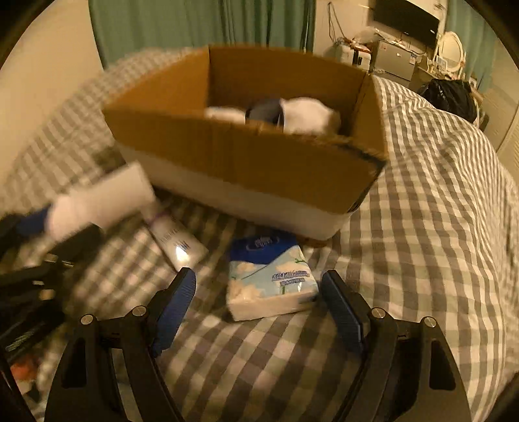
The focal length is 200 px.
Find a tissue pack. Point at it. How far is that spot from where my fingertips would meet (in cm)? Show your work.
Where the fingertips would meet: at (261, 273), depth: about 12.9 cm
Tissue pack: at (271, 279), depth: about 11.4 cm
Ahead = object depth - fingertip depth = 11.4 - 12.9 = -1.5 cm
Right of the fingertips: about 0.6 cm
Down from the fingertips: about -0.1 cm
Straight-line distance = sqrt(ahead^2 + right^2 + down^2) = sqrt((-1.5)^2 + 0.6^2 + (-0.1)^2) = 1.6 cm
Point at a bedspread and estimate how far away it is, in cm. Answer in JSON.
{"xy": [429, 243], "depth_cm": 9.8}
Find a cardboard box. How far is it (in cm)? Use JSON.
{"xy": [301, 185], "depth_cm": 11.0}
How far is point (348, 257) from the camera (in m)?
0.130
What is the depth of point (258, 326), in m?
0.103
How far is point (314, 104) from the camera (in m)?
0.199
